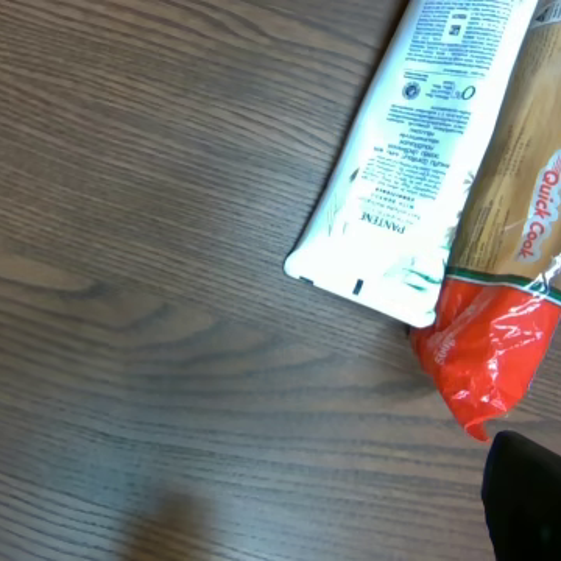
How far must the fingertips go to be at the packet at x=553, y=172?
=> About 0.199 metres.
